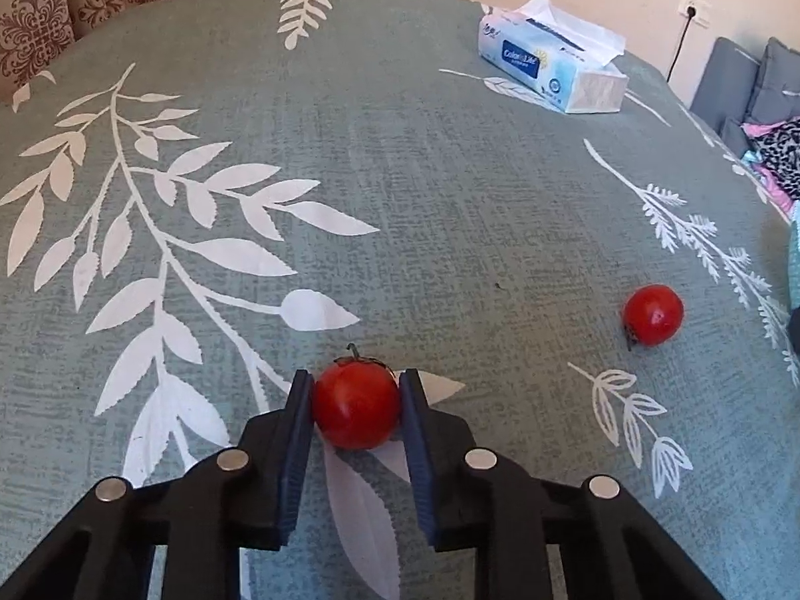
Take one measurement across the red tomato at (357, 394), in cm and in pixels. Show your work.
Real size ~ 2.8 cm
Edges: (357, 354), (357, 450)
Size in pixels = 450 - 354 = 96 px
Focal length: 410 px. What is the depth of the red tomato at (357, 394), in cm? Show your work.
Depth = focal length * real size / size in pixels = 410 * 2.8 / 96 = 12.0 cm
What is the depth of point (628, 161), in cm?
25.1
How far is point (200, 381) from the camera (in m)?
0.13
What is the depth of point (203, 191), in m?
0.19
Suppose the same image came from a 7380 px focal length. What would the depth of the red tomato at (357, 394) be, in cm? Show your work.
Depth = focal length * real size / size in pixels = 7380 * 2.8 / 96 = 215.2 cm
